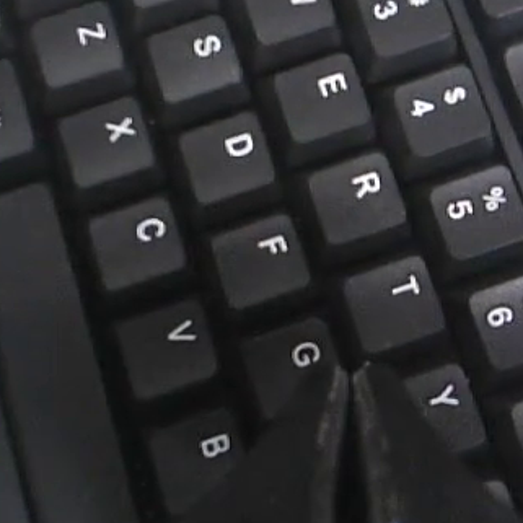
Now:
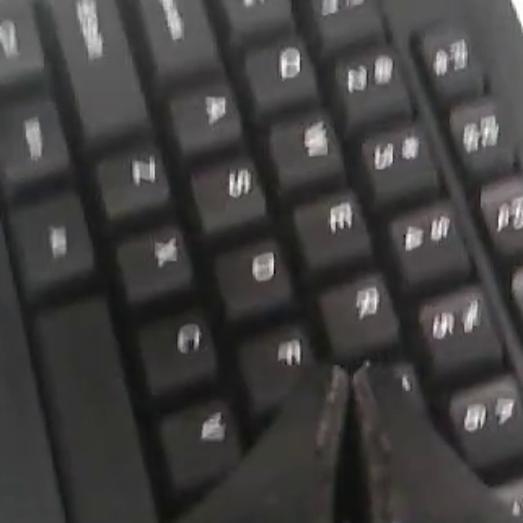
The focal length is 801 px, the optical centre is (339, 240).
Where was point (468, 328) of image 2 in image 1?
[491, 217]
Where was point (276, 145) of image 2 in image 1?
[250, 0]
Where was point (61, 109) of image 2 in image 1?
out of view
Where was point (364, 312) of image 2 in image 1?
[362, 196]
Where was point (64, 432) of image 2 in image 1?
[4, 346]
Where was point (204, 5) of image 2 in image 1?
out of view
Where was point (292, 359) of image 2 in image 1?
[276, 255]
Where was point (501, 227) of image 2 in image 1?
out of view
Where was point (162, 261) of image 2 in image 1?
[116, 141]
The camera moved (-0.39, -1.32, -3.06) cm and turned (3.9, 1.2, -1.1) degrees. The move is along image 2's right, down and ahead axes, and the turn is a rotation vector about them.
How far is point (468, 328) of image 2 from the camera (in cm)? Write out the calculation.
In image 1: (491, 217)
Lens distortion: small
Corrected for the turn = (491, 217) rotated by (-3.9, -1.2, 1.1) degrees = (474, 274)
Disparity in y = 274 - 328 = -54 px
Pixels from centre = 274 - 240 = 34 px
Depth = (focal length * move down - pixels from centre * move ahead) / disparity = (801 * (-1.32) - 34 * (-3.06)) / (-54) = (-1057.32 - (-104.04)) / (-54) = -953.28 / (-54) = 17.7 cm
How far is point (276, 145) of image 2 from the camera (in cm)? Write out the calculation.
In image 1: (250, 0)
Lens distortion: small
Corrected for the turn = (250, 0) rotated by (-3.9, -1.2, 1.1) degrees = (239, 56)
Disparity in y = 56 - 145 = -89 px
Pixels from centre = 56 - 240 = -184 px
Depth = (focal length * move down - pixels from centre * move ahead) / disparity = (801 * (-1.32) - (-184) * (-3.06)) / (-89) = (-1057.32 - 563.04) / (-89) = -1620.36 / (-89) = 18.2 cm
